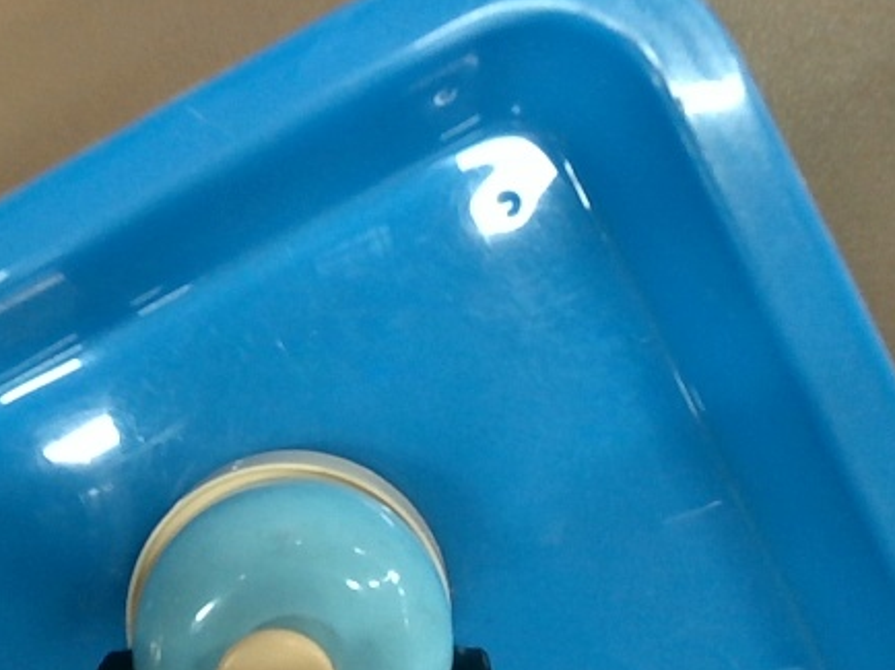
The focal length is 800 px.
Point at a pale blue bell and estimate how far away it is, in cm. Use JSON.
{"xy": [293, 656], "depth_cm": 12.3}
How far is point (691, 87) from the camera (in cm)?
12.9
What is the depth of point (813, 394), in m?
0.131
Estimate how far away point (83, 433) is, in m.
0.172
